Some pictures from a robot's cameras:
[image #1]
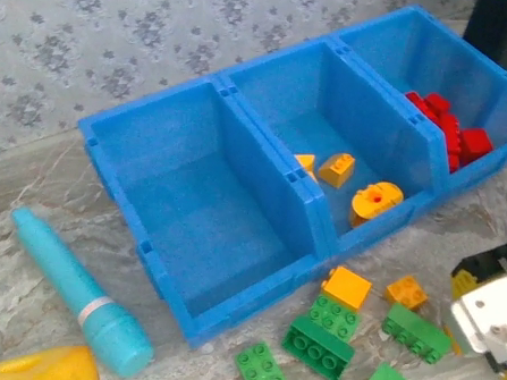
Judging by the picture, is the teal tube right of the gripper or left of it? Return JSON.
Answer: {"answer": "left"}
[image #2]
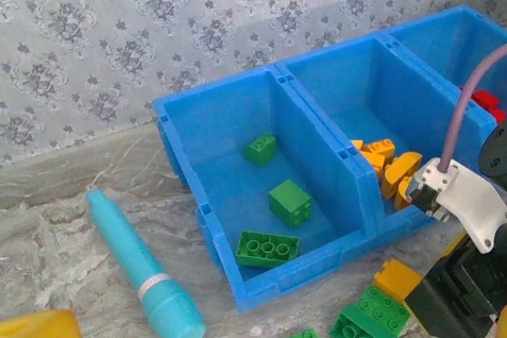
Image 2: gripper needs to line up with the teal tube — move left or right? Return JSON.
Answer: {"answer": "left"}
